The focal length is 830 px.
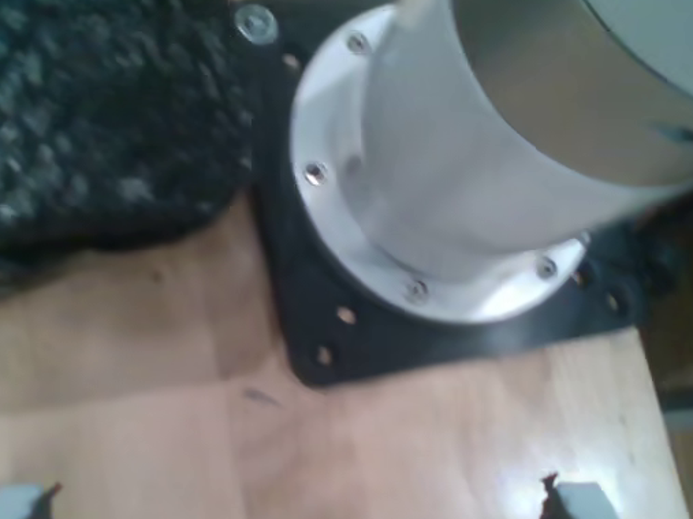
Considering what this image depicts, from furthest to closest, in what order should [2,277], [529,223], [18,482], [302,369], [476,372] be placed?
[476,372], [302,369], [18,482], [2,277], [529,223]

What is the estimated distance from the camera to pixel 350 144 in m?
0.265

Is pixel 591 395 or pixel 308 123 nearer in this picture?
pixel 308 123

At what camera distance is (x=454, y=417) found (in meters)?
0.304

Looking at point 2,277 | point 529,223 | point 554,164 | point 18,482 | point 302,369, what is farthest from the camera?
point 302,369

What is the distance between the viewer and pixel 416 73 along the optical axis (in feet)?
0.699

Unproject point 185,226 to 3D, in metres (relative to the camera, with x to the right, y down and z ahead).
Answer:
(-0.041, -0.008, 0.209)

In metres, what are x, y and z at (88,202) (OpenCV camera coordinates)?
(-0.059, -0.013, 0.189)

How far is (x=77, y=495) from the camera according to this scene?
262 millimetres

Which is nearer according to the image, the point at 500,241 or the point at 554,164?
the point at 554,164

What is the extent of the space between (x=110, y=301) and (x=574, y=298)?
0.170 m

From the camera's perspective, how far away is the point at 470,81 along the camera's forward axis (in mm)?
191

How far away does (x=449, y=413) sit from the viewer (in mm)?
304

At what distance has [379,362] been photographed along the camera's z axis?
294 mm

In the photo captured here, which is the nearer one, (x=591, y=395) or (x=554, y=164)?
(x=554, y=164)

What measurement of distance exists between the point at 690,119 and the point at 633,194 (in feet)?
0.108

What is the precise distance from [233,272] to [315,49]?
0.296ft

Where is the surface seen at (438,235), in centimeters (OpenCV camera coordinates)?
(2.6, -0.7, 24.2)

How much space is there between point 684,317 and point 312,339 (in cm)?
96.8

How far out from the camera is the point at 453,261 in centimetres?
25.3

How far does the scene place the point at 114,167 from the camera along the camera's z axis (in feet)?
0.629

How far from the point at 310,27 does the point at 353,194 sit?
0.082 metres

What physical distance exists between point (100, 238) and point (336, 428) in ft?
0.395
